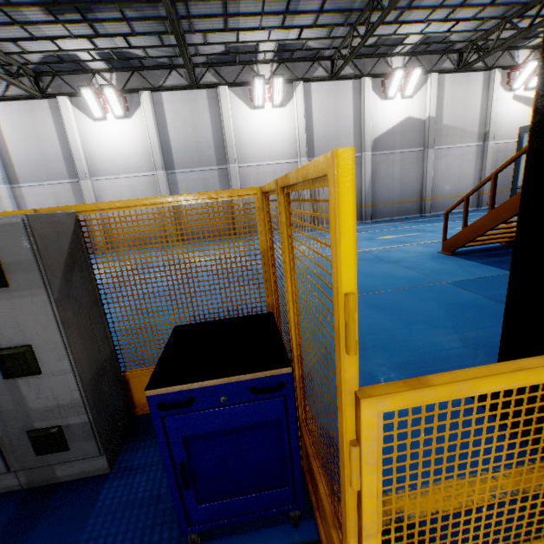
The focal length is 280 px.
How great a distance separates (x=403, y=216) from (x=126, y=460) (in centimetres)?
1909

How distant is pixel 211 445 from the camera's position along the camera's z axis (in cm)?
163

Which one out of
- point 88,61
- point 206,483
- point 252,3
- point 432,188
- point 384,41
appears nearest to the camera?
point 206,483

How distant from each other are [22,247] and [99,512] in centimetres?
202

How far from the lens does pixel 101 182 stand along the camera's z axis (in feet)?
49.8

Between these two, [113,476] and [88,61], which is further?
[88,61]

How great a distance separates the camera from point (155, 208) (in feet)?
52.1

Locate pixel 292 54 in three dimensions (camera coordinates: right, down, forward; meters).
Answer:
(1.05, -11.24, 14.37)

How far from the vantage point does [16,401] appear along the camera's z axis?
208cm

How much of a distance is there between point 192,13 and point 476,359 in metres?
14.3

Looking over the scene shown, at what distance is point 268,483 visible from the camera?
175cm

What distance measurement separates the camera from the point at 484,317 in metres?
4.38

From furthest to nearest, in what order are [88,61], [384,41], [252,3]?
[384,41], [88,61], [252,3]

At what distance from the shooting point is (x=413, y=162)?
1722 centimetres

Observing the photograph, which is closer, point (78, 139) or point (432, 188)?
point (78, 139)

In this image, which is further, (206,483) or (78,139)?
(78,139)

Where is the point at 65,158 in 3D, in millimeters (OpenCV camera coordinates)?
(-10965, -6048, 14679)

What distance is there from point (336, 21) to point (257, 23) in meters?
3.45

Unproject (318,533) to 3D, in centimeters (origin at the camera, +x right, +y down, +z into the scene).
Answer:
(30, 171, 181)

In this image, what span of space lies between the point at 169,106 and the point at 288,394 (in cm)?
1715

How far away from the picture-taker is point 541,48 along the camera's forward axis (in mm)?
2003

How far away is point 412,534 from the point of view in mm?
1757

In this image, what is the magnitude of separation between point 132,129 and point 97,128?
1.73 m
